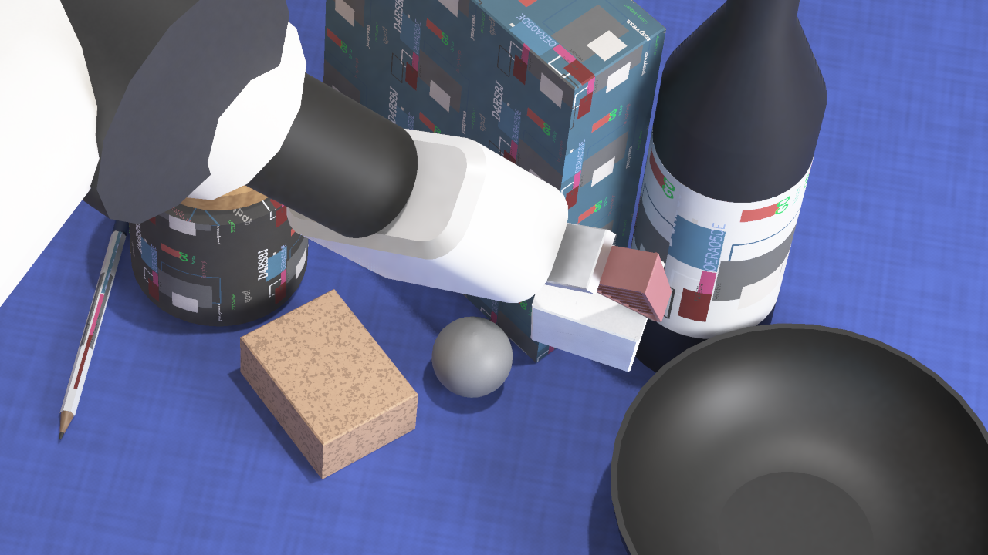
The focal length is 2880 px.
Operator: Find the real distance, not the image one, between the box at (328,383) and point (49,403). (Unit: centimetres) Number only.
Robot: 14
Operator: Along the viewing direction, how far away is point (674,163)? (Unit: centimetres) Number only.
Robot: 132
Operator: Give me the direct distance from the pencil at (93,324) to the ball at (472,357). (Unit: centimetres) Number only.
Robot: 19
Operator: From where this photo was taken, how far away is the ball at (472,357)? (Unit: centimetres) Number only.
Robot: 140
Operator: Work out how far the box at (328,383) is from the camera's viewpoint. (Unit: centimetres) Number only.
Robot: 139
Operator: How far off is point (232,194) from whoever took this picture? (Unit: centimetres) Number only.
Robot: 135
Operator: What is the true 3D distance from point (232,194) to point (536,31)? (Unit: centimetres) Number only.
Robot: 17
